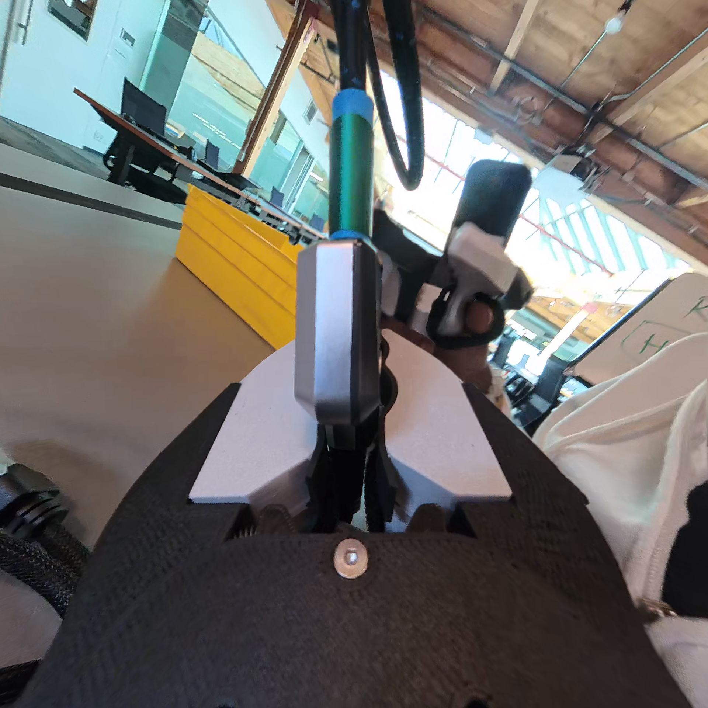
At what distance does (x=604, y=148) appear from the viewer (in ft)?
10.748

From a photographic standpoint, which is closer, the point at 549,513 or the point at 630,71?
the point at 549,513

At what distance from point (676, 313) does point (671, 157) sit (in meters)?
4.259

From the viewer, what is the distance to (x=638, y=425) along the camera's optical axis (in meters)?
0.195

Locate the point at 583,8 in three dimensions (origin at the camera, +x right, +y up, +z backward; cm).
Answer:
(189.2, 284.5, -244.5)

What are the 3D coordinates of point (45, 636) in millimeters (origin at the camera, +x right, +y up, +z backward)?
(-94, -86, -91)

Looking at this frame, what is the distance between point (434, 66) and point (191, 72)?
339.4cm

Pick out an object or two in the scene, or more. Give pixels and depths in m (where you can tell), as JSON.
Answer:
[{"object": "beige table", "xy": [96, 325], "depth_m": 0.221}, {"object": "black braided cable", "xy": [410, 96]}, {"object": "yellow bin", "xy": [237, 249], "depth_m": 0.374}, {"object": "silver HDMI switch", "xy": [333, 337], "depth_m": 0.062}, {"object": "white sleeve", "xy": [613, 440], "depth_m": 0.201}, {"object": "green HDMI plug", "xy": [350, 172], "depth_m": 0.070}]

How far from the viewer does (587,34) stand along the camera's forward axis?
259.8 cm

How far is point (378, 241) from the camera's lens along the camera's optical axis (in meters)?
0.147

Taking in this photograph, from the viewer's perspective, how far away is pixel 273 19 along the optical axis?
4583 millimetres

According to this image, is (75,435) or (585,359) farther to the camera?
(585,359)

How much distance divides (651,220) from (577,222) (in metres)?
1.549

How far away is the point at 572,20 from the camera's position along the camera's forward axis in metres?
2.568

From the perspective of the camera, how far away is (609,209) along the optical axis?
138.92 inches

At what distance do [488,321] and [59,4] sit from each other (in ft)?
18.905

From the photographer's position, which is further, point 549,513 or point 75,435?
point 75,435

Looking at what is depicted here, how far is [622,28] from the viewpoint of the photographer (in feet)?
7.916
